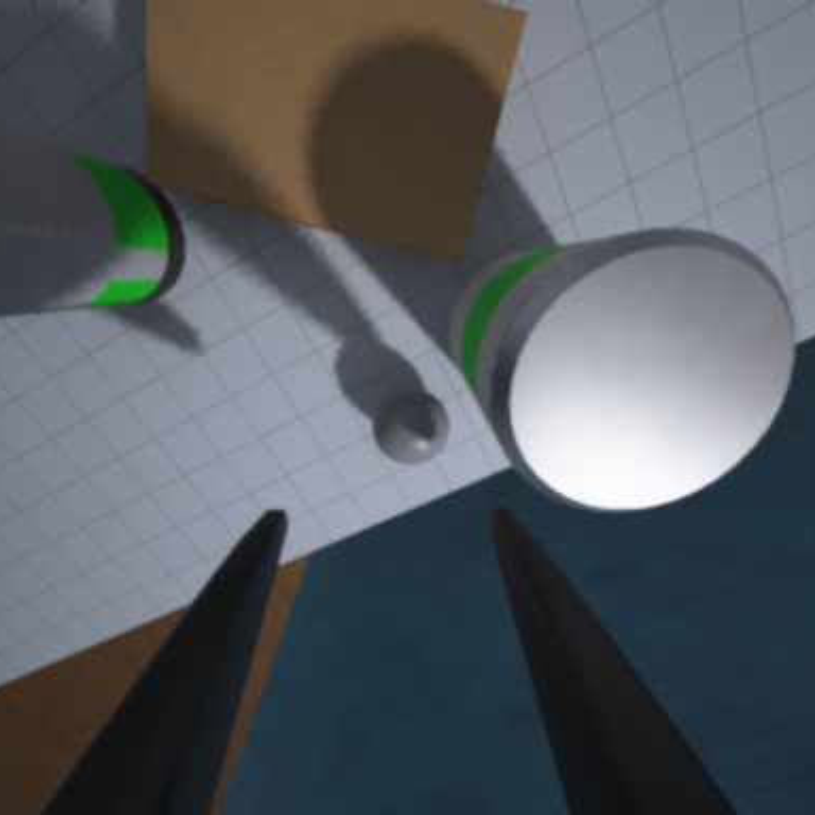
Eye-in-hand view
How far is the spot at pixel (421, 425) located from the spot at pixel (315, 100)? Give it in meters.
Roughly 0.133 m

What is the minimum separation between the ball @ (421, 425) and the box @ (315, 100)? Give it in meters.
Roughly 0.062 m

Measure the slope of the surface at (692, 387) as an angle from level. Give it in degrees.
Roughly 0 deg

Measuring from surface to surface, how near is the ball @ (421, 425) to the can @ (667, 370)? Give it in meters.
Roughly 0.016 m

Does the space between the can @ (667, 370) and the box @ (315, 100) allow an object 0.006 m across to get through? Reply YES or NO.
YES

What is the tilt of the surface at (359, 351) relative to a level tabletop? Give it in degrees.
Roughly 0 deg

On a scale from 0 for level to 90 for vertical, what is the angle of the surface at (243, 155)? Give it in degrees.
Roughly 0 deg

